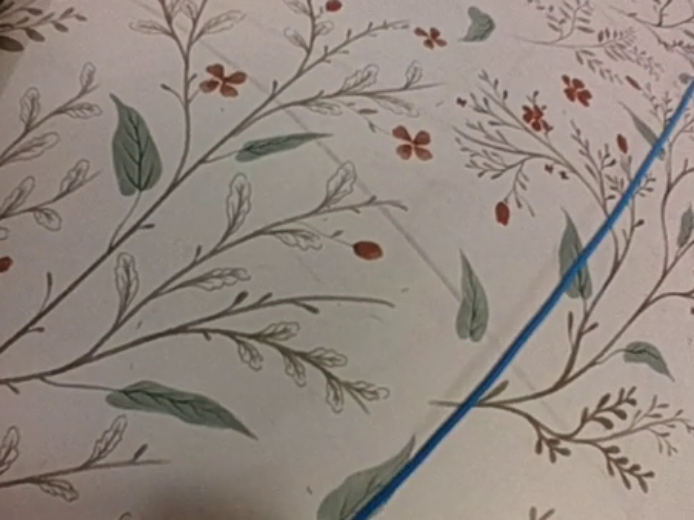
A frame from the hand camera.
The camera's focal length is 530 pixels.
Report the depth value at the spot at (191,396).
Estimated at 0.116m.
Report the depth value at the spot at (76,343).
Estimated at 0.112m.
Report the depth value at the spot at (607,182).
Estimated at 0.185m.
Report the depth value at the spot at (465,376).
Estimated at 0.138m.
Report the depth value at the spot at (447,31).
Estimated at 0.191m.
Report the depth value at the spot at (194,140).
Estimated at 0.142m.
